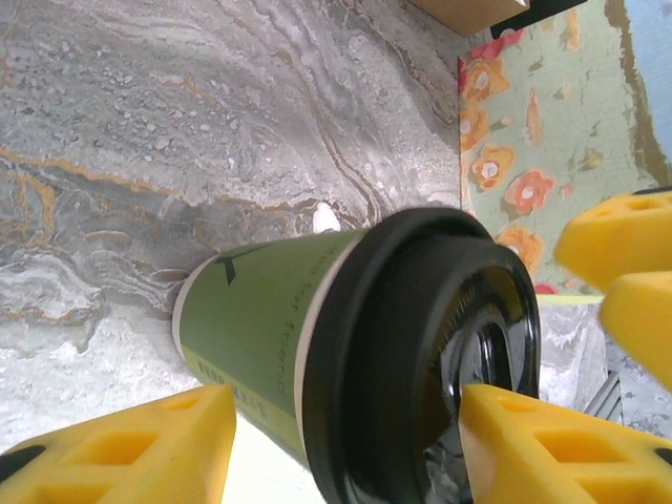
* **est. distance the spot at pixel (351, 331) to the black lid at pixel (420, 357):** 0.6 inches
* **est. distance the spot at pixel (644, 377) to the cup at pixel (263, 336):** 31.9 inches
* **est. distance the spot at pixel (435, 327) to the spot at pixel (544, 352):** 17.7 inches
* **est. distance the spot at pixel (61, 34) to the spot at pixel (56, 460):** 6.1 inches
* **sensor-to-black lid at pixel (420, 357) distance:** 3.2 inches
* **the spot at pixel (544, 352) behind the cup at pixel (263, 336) (depth):** 14.1 inches
* **depth to the spot at pixel (529, 486):** 2.4 inches
